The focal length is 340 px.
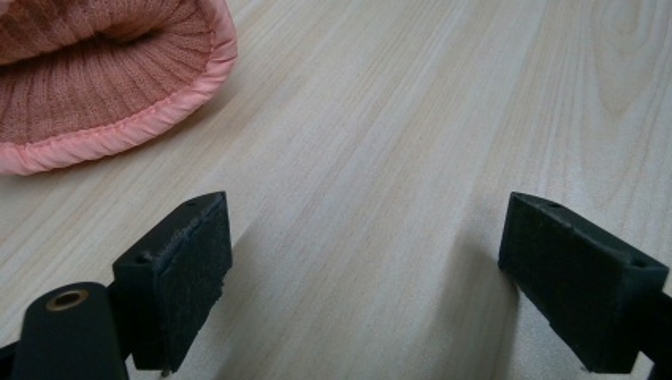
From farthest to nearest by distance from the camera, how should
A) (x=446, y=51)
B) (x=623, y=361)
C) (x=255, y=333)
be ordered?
(x=446, y=51) → (x=255, y=333) → (x=623, y=361)

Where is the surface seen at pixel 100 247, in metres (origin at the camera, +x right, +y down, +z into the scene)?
(-0.072, 0.018, 0.105)

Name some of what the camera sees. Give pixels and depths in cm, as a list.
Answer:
- pink knit cuff (103, 78): 10.7 cm

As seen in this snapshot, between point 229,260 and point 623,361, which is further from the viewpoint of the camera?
point 229,260

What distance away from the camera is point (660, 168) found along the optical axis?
0.120 meters

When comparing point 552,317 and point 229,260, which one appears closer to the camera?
point 552,317

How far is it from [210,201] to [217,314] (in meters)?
0.035

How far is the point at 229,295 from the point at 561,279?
0.272 ft

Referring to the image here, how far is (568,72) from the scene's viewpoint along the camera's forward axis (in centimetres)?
14.1

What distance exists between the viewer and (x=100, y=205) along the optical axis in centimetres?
11.1

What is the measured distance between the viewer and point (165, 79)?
113 mm

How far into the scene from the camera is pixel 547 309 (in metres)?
0.074

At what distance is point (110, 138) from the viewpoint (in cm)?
11.3

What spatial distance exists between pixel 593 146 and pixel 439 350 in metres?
0.094

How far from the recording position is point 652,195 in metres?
0.115

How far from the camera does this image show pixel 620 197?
0.375 feet

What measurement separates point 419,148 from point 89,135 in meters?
0.112

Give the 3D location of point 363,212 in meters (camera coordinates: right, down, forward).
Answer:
(0.009, 0.008, 0.111)
